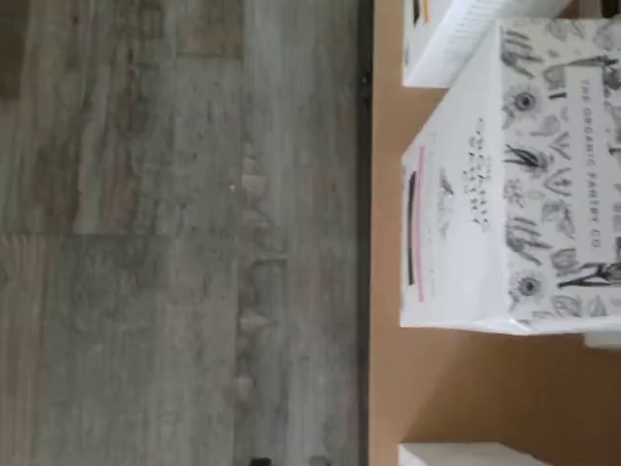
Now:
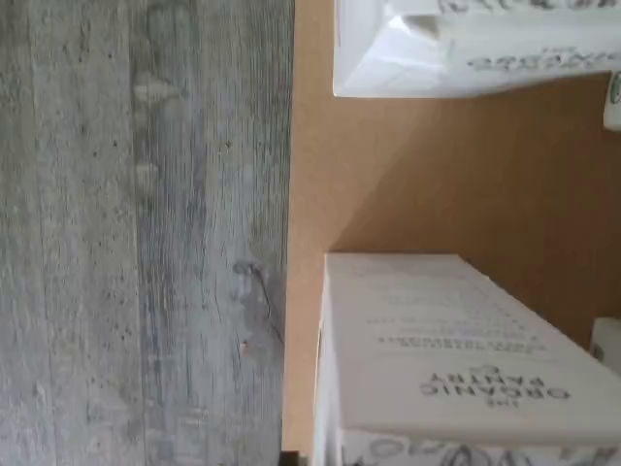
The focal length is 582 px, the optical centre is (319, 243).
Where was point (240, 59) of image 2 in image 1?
[316, 298]
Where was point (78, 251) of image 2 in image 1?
[185, 451]
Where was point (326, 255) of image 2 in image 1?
[400, 445]
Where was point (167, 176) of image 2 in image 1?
[260, 386]
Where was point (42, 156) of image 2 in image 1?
[165, 373]
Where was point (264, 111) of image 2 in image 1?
[334, 334]
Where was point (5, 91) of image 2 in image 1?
[143, 325]
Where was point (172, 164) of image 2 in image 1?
[264, 376]
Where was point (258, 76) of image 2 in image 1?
[329, 309]
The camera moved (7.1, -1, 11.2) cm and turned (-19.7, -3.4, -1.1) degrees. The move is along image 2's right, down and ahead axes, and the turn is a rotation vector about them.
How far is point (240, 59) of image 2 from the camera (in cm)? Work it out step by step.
Match in image 1: (316, 298)
Lens distortion: small
Without the rotation = (316, 298) rotated by (19.7, 3.4, 1.1) degrees = (352, 95)
Disparity in x = 352 - 240 = 112 px
Pixels from centre = 352 - 319 = 33 px
Depth = (focal length × move right - pixels from centre × move ahead) / disparity = (582 × 7.1 - 33 × 11.2) / 112 = (4132.2 - 369.6) / 112 = 3762.6 / 112 = 33.6 cm
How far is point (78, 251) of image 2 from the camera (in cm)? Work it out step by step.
Match in image 1: (185, 451)
Lens distortion: small
Without the rotation = (185, 451) rotated by (19.7, 3.4, 1.1) degrees = (226, 239)
Disparity in x = 226 - 78 = 148 px
Pixels from centre = 226 - 319 = -93 px
Depth = (focal length × move right - pixels from centre × move ahead) / disparity = (582 × 7.1 - (-93) × 11.2) / 148 = (4132.2 - (-1041.6)) / 148 = 5173.8 / 148 = 35.0 cm
